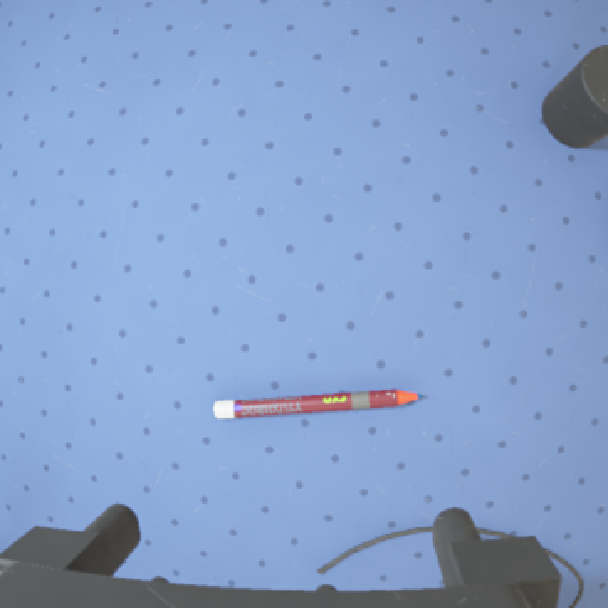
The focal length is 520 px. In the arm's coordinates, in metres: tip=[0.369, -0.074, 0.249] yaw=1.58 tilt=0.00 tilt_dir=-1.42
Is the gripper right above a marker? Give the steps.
Marker: pixel (313, 403)
Spot straight below the gripper: (325, 397)
Offset right in the image ~ -0.007 m
Offset up in the image ~ -0.004 m
Image right, in the arm's axes = (cos(yaw), sin(yaw)) = (cos(1.58), sin(1.58)) = (-0.009, 1.000)
Image up, in the arm's axes = (-sin(yaw), cos(yaw)) = (-1.000, -0.009)
Move = offset right * image right + offset up * image up = -0.007 * (-0.009, 1.000) + (-0.004) * (-1.000, -0.009) = (0.004, -0.007) m
Goal = tip + move = (0.369, -0.074) + (0.004, -0.007) = (0.373, -0.081) m
Distance to move = sqrt(0.004**2 + (-0.007)**2) = 0.008 m
Lined up (within 0.02 m)? 0.008 < 0.02, so yes
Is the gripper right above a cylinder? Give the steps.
Cylinder: pixel (597, 98)
Spot straight below the gripper: (325, 397)
Offset right in the image ~ 0.159 m
Offset up in the image ~ 0.179 m
Image right, in the arm's axes = (cos(yaw), sin(yaw)) = (cos(1.58), sin(1.58)) = (-0.009, 1.000)
Image up, in the arm's axes = (-sin(yaw), cos(yaw)) = (-1.000, -0.009)
Move = offset right * image right + offset up * image up = 0.159 * (-0.009, 1.000) + 0.179 * (-1.000, -0.009) = (-0.180, 0.157) m
Goal = tip + move = (0.369, -0.074) + (-0.180, 0.157) = (0.189, 0.083) m
Distance to move = sqrt((-0.180)**2 + 0.157**2) = 0.239 m
Lined up (within 0.02 m)? 0.239 >= 0.02, so no
